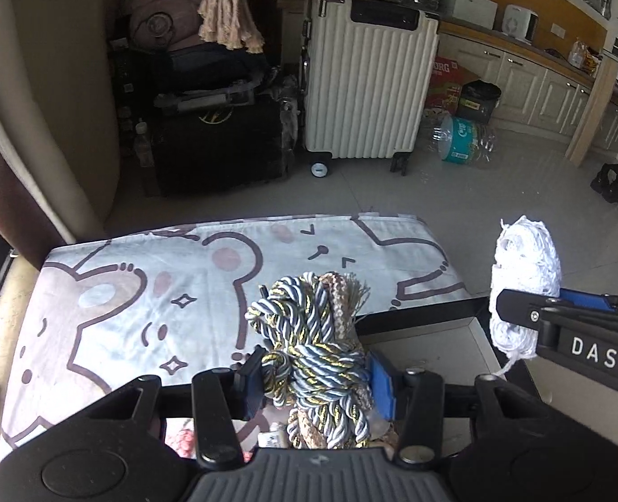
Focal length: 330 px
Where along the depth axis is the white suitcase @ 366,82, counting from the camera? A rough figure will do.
0.83 metres
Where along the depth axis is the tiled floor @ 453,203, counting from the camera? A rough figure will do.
0.97 metres
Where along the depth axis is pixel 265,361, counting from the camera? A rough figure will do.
0.13 metres
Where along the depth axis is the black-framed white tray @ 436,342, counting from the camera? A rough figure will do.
0.42 metres
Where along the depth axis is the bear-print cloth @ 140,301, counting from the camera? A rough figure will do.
0.44 metres
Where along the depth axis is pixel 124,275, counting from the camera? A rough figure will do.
0.48 metres
